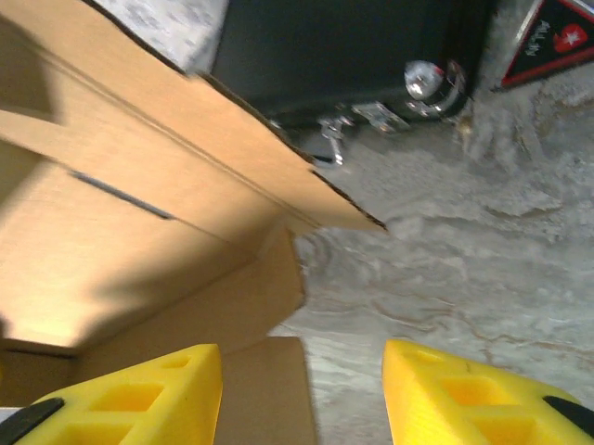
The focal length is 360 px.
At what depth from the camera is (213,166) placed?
0.121 meters

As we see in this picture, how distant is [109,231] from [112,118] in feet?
0.208

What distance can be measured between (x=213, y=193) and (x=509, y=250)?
0.577ft

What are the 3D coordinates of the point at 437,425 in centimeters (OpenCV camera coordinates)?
(2.4, 3.4, 6.1)

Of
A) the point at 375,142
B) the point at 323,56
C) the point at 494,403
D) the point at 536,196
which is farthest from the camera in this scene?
the point at 375,142

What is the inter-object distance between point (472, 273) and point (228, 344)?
0.501 ft

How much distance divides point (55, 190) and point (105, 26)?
0.079 m

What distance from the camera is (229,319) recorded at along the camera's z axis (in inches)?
7.17

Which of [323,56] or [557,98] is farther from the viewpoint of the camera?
[323,56]

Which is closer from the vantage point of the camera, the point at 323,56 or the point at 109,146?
the point at 109,146

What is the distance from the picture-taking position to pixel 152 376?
2.74 inches

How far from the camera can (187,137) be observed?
10.7cm

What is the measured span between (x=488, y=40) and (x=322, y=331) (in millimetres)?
247

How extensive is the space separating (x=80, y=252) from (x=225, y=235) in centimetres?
6.8

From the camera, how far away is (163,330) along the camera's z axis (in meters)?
0.216

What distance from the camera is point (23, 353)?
26.3cm

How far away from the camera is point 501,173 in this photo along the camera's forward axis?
0.732 feet

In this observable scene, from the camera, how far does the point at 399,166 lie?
0.279m

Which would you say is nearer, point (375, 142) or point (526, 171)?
point (526, 171)

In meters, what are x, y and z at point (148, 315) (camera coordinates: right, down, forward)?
(-0.093, 0.058, 0.224)

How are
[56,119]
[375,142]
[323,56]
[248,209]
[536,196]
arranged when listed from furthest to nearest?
1. [375,142]
2. [323,56]
3. [536,196]
4. [248,209]
5. [56,119]

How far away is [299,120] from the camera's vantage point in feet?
1.083

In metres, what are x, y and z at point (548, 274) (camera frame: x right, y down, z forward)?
(0.136, 0.028, 0.195)
